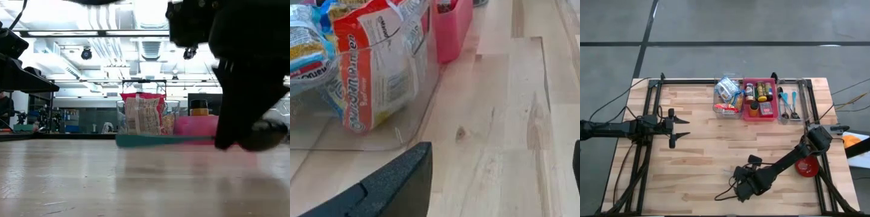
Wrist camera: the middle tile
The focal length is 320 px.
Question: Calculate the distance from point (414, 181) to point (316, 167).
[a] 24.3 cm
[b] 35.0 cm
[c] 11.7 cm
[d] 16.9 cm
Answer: a

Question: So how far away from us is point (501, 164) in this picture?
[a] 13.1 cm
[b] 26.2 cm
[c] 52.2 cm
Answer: b

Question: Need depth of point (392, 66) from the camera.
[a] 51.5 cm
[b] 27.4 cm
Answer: b

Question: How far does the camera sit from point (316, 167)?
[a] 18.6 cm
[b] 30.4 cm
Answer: b

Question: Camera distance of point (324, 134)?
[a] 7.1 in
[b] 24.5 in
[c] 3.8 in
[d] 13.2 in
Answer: d

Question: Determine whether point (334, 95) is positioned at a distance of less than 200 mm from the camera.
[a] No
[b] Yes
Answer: a

